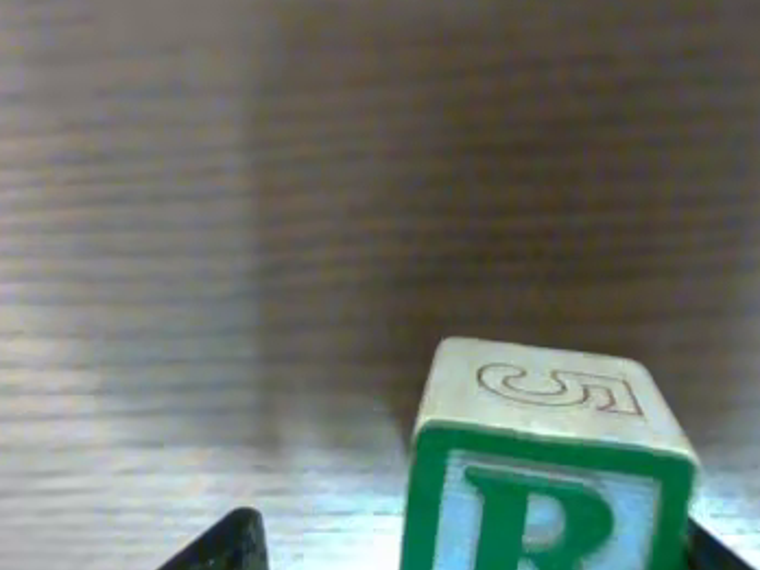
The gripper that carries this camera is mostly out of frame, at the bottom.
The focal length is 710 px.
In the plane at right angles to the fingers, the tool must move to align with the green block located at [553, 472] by 0.012 metres to the right and 0.024 metres up.
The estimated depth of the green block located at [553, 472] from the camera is 0.073 metres.
